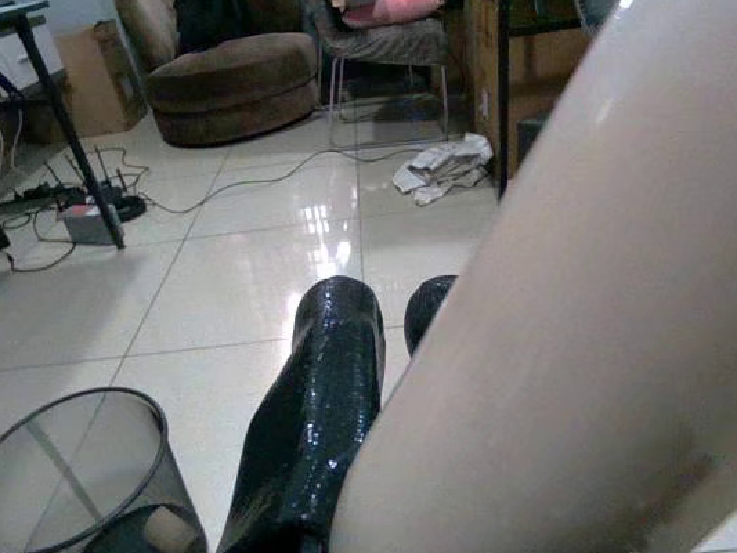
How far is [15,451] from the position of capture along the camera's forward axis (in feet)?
2.231

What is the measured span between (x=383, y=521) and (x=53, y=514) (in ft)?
2.731

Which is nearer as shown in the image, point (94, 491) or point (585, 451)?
point (585, 451)

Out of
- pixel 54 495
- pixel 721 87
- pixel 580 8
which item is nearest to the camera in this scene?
pixel 721 87

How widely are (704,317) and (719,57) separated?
0.020 metres

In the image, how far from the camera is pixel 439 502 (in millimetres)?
60

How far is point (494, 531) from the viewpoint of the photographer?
0.057 metres

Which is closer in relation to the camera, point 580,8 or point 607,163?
point 607,163

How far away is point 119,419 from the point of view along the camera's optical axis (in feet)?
2.357

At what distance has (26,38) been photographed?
1210 mm

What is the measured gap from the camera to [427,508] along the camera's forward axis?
6.1 cm

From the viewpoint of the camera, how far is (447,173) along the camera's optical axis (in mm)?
1532

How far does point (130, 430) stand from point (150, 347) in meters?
0.442

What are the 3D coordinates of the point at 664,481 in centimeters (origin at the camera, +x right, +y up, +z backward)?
(2.7, -1.9, -5.2)

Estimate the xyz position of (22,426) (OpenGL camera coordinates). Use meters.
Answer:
(-0.423, -0.183, -0.680)

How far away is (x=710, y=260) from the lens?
43 mm

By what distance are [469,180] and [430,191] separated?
0.363 ft

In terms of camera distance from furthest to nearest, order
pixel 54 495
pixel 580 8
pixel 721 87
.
pixel 580 8 > pixel 54 495 > pixel 721 87

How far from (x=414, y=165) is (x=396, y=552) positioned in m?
1.567

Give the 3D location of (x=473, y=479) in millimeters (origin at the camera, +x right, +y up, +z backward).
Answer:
(11, -21, -57)

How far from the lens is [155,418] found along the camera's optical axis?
67.8 centimetres

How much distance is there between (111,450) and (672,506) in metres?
0.814

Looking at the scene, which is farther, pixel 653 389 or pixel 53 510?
pixel 53 510
